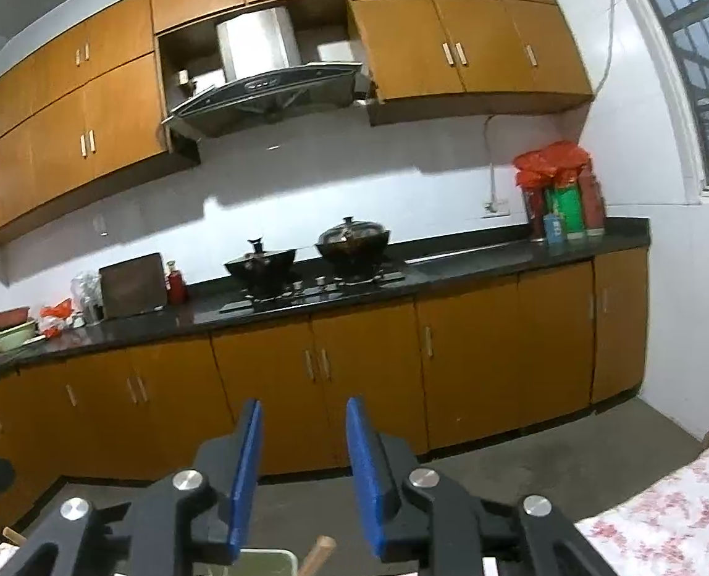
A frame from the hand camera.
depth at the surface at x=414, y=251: 1.88m
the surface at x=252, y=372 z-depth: 1.36m
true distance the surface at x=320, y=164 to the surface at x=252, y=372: 1.06m
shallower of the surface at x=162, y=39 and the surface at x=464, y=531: the surface at x=464, y=531
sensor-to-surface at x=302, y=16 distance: 1.54m
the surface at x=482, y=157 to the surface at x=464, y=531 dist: 2.04m
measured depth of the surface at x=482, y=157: 1.85m
